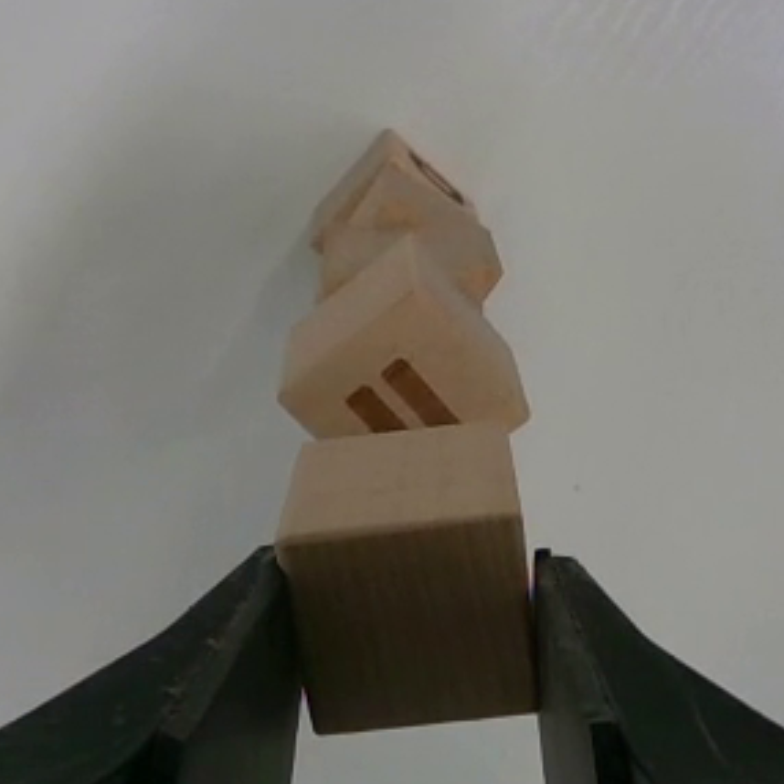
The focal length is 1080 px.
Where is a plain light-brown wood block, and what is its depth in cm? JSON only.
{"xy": [404, 552], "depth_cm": 13.1}
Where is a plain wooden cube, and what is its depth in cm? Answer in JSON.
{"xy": [390, 160], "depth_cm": 24.7}
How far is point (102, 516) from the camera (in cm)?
31.4
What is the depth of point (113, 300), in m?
0.284
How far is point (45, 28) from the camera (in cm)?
25.2
